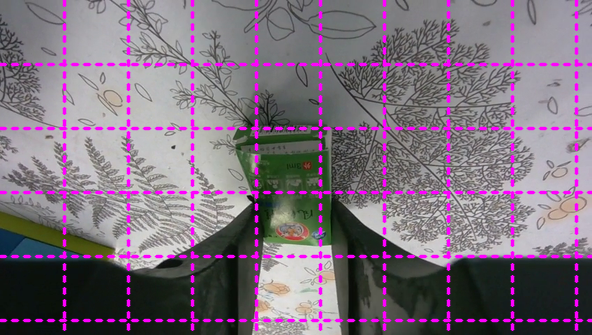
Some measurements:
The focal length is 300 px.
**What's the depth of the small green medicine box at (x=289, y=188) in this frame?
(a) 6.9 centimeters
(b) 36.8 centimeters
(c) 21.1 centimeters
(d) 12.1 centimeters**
d

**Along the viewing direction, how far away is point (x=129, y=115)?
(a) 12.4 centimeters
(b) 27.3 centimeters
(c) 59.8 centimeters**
a

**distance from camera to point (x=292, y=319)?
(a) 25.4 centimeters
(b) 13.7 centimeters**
a

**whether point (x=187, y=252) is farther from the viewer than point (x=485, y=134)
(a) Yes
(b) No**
b

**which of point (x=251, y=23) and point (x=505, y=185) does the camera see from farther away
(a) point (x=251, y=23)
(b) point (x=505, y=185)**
b

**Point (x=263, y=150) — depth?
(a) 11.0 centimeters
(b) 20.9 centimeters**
a

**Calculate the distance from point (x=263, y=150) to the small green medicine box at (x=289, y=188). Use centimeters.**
2.0 centimeters

